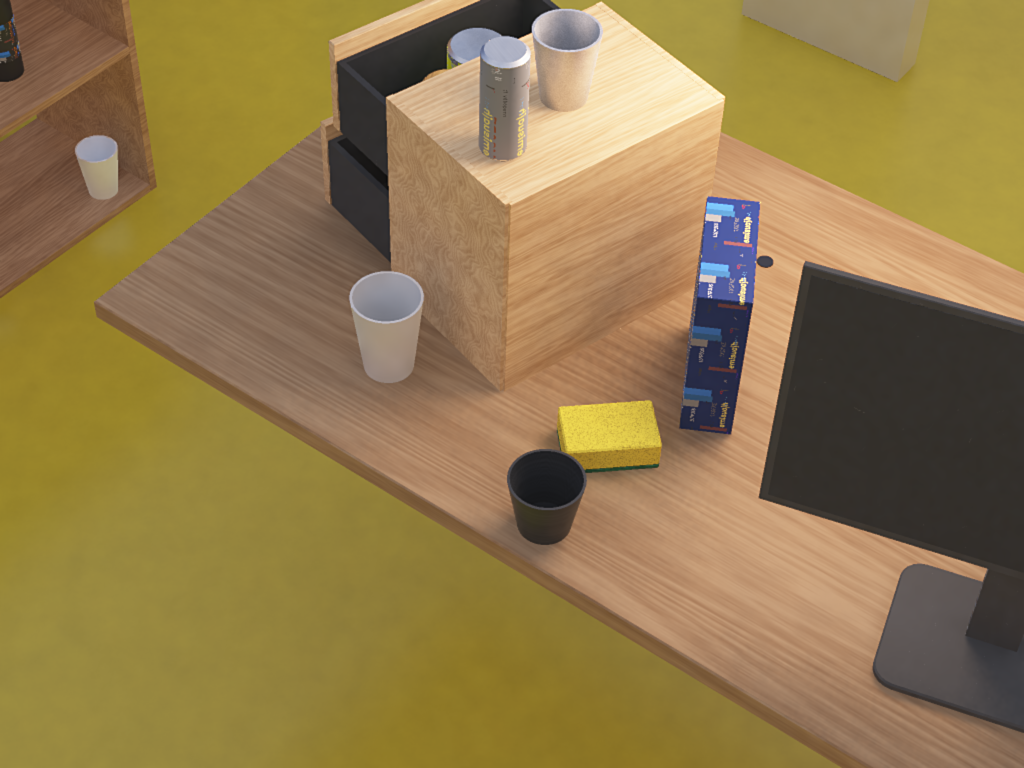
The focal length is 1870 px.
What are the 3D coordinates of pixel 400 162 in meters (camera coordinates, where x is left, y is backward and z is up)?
(0.129, -2.159, 0.255)

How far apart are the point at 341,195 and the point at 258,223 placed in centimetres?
11.6

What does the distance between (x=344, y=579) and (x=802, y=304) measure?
1.36 m

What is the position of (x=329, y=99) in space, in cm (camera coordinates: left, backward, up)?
(36.3, -372.1, 56.6)

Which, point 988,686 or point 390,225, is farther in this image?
point 390,225

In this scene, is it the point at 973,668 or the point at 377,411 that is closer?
the point at 973,668

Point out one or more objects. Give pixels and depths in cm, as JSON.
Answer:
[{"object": "cup", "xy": [565, 57], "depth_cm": 203.8}]

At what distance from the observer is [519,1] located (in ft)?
7.68

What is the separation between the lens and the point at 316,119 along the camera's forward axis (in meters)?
3.68

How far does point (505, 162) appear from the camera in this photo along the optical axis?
80.51 inches

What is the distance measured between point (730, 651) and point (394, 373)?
0.53 metres

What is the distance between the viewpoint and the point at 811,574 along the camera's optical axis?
2041mm

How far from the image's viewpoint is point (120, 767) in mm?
2682

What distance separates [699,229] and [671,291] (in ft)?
0.30

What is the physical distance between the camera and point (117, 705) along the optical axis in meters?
2.75

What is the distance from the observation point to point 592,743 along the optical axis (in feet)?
8.96

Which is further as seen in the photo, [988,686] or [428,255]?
[428,255]

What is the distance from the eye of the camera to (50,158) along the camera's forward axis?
11.664 ft
